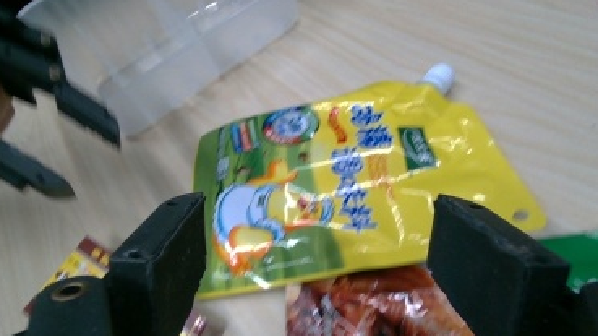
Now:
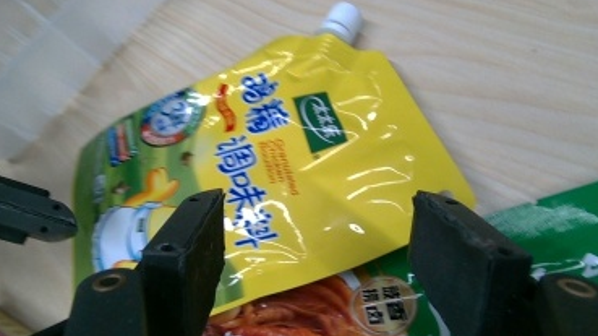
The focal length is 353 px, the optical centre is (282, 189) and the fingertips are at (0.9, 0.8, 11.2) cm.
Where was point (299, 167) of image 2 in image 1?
[396, 178]
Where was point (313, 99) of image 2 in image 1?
[412, 131]
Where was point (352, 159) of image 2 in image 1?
[442, 180]
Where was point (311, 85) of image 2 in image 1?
[410, 120]
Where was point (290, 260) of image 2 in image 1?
[385, 246]
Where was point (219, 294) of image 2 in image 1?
[321, 263]
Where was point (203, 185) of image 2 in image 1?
[318, 180]
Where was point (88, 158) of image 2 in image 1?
[209, 144]
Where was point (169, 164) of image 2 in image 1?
[289, 159]
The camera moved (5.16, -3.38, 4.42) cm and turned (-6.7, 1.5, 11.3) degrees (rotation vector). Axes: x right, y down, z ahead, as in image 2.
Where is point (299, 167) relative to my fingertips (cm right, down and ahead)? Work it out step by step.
In image 1: (396, 178)
Lens distortion: small
Without the rotation = (396, 178) rotated by (6.7, -1.5, -11.3) degrees = (379, 115)
Disparity in x = 379 - 299 = 80 px
Pixels from centre = 379 - 282 = 97 px
Depth = (focal length * move right - pixels from centre * move ahead) / disparity = (353 * 5.16 - 97 * 4.42) / 80 = (1821.48 - 428.74) / 80 = 1392.74 / 80 = 17.4 cm
Right of the camera = (x - centre x) * depth / focal length = (299 - 282) * 17.4 / 353 = 0.8 cm
Down from the camera = (y - centre y) * depth / focal length = (167 - 189) * 17.4 / 353 = -1.1 cm
Offset = (right, down, depth) - fingertips = (0.8, -1.1, 17.4) - (0.9, 0.8, 11.2) = (-0.1, -1.9, 6.2) cm
Between the fingers? no
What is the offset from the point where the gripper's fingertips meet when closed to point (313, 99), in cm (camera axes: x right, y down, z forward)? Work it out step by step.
In image 1: (412, 131)
Lens distortion: small
Without the rotation = (412, 131) rotated by (6.7, -1.5, -11.3) degrees = (387, 64)
Disparity in x = 387 - 313 = 74 px
Pixels from centre = 387 - 282 = 105 px
Depth = (focal length * move right - pixels from centre * move ahead) / disparity = (353 * 5.16 - 105 * 4.42) / 74 = (1821.48 - 464.1) / 74 = 1357.38 / 74 = 18.3 cm
Right of the camera = (x - centre x) * depth / focal length = (313 - 282) * 18.3 / 353 = 1.6 cm
Down from the camera = (y - centre y) * depth / focal length = (99 - 189) * 18.3 / 353 = -4.7 cm
Offset = (right, down, depth) - fingertips = (1.6, -4.7, 18.3) - (0.9, 0.8, 11.2) = (0.7, -5.5, 7.1) cm
Between the fingers? no
